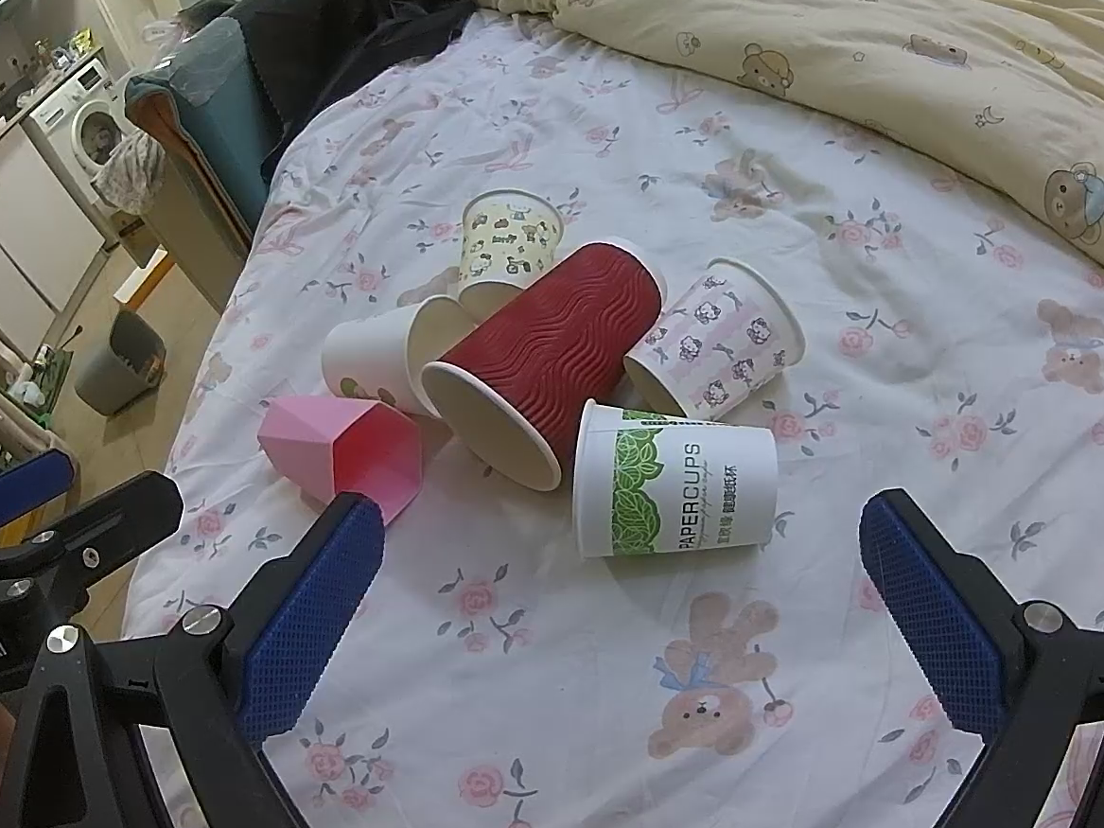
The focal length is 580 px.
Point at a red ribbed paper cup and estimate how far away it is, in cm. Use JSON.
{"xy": [510, 390], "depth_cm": 25.1}
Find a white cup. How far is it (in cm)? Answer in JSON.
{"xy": [730, 330], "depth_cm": 27.1}
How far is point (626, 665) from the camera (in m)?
0.23
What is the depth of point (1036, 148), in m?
0.30
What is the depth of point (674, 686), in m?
0.21
